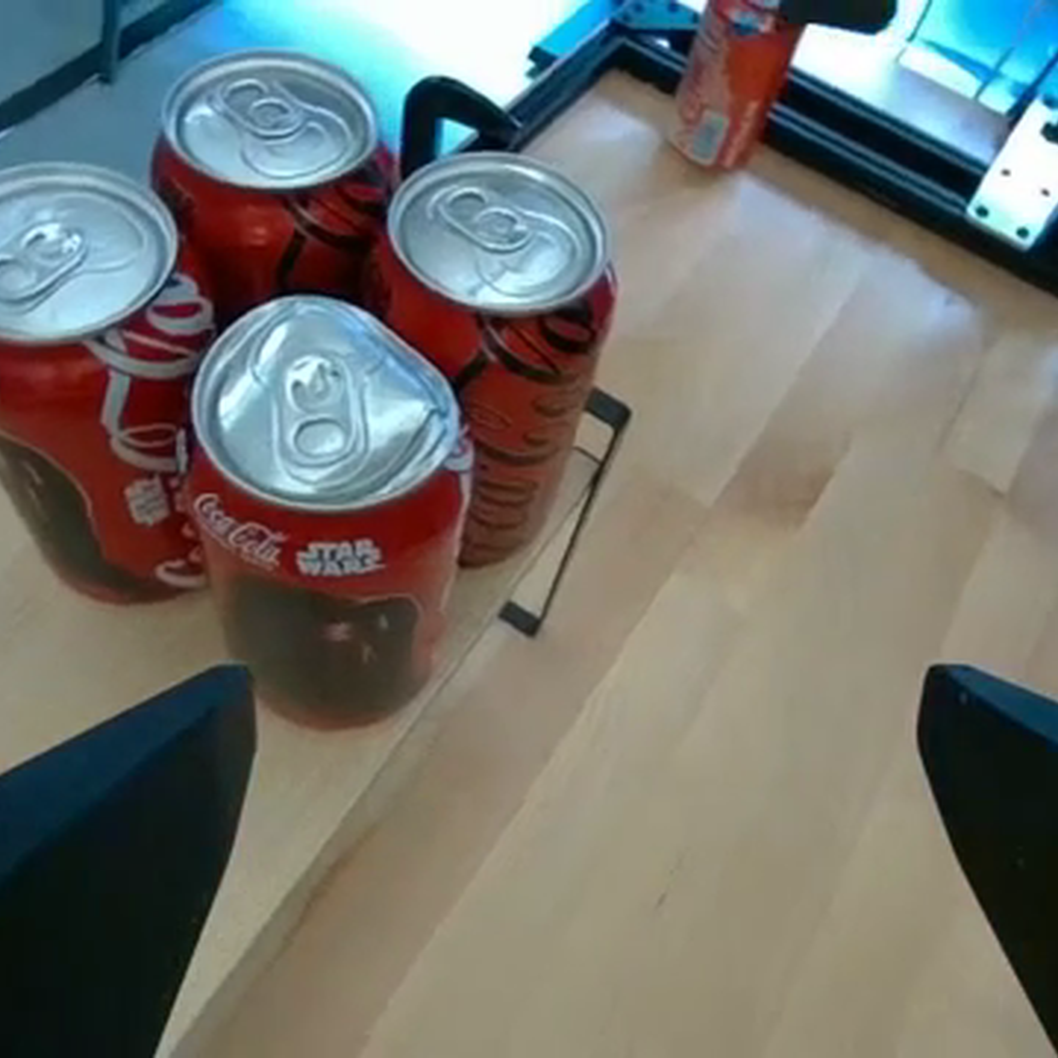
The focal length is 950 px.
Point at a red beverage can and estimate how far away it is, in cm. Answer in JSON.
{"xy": [727, 89], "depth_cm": 62.1}
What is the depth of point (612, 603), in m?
0.491
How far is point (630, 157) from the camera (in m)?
0.672
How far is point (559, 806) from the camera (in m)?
0.435
